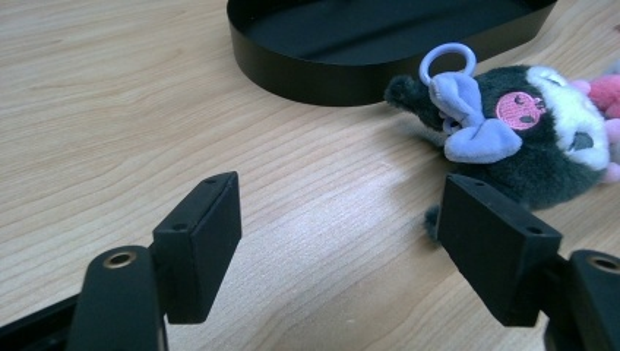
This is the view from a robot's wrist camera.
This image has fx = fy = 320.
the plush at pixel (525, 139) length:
10 centimetres
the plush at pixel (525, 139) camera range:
13 centimetres
